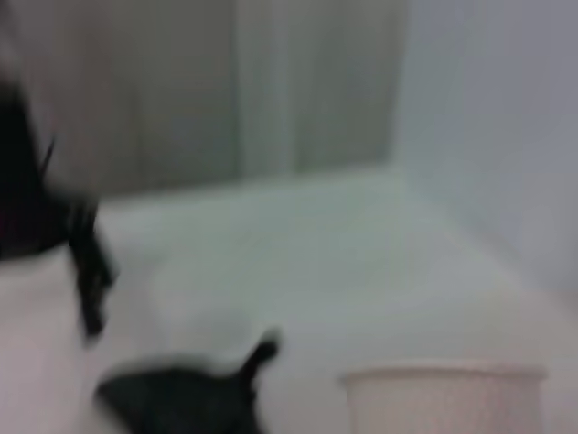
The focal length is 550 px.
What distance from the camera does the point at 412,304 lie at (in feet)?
1.68

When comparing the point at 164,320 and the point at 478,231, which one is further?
the point at 478,231

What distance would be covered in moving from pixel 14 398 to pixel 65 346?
0.06m

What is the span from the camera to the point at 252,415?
1.137 ft

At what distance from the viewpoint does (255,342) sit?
46.4cm

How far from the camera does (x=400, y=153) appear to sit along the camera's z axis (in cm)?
76.7

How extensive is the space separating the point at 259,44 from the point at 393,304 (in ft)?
4.02

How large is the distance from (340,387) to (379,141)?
78.7 centimetres

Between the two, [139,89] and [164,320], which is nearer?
[164,320]

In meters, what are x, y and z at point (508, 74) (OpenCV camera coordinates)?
(0.223, -0.144, 0.565)

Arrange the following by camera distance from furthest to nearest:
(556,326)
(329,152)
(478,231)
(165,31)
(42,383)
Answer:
(165,31)
(329,152)
(478,231)
(556,326)
(42,383)

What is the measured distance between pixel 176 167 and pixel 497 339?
4.887ft

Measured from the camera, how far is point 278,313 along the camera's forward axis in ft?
1.64

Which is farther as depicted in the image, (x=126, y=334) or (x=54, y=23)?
(x=54, y=23)

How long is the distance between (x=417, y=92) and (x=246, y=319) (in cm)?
39.3

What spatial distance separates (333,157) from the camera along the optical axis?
1.33 m

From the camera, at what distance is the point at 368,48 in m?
1.11

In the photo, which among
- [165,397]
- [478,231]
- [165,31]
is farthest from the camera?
[165,31]

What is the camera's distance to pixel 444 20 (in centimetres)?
65.2

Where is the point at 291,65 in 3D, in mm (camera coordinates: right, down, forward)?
(6, -388, 1424)

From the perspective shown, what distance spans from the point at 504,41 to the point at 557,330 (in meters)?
0.29

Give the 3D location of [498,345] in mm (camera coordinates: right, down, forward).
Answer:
(175, 107, 463)

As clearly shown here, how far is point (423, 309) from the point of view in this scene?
0.51 metres
